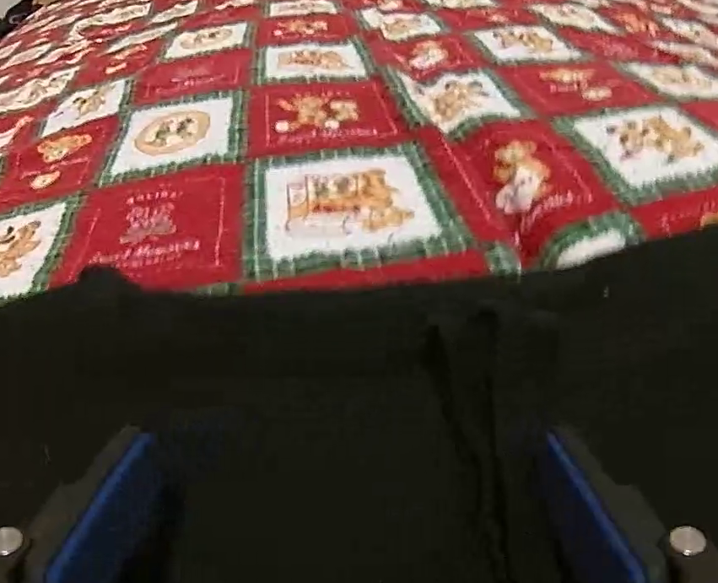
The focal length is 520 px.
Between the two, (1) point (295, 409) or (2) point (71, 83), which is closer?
(1) point (295, 409)

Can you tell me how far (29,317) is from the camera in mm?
162

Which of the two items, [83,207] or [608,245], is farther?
[83,207]

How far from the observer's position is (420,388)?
0.144 meters

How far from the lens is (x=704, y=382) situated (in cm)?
13.1

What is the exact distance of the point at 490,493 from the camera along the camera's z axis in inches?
4.61

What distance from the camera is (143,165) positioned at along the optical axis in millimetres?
282

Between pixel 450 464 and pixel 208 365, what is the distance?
76 mm

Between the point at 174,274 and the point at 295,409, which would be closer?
the point at 295,409

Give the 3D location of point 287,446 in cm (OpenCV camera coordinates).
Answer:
(-1.9, 4.1, 13.2)

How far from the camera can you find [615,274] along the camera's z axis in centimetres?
16.6

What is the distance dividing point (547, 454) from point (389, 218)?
0.467ft

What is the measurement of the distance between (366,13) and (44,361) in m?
0.461

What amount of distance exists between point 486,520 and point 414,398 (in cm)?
4.1

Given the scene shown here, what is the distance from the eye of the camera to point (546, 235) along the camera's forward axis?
0.666 ft

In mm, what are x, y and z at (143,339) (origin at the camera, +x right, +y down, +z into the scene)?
(-68, 15, 154)

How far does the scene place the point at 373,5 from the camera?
505 millimetres
